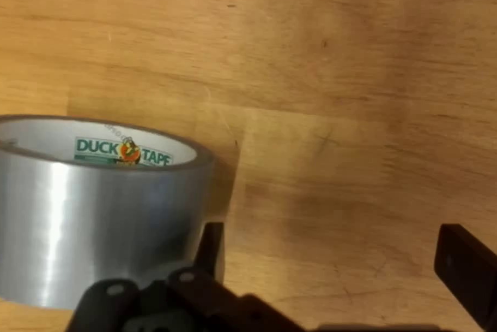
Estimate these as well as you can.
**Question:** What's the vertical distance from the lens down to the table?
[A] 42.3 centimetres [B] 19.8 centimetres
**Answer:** B

